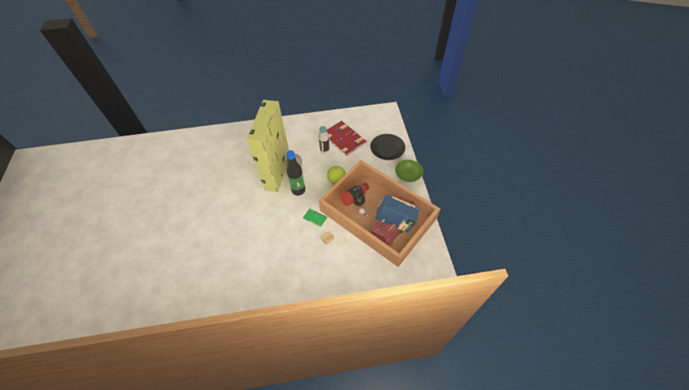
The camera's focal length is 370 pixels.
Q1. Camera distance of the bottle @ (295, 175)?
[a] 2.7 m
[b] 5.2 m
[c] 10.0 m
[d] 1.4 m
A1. [d] 1.4 m

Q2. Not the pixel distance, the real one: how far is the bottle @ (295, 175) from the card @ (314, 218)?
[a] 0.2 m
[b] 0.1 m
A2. [a] 0.2 m

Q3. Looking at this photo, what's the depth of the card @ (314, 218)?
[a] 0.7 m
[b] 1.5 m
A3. [b] 1.5 m

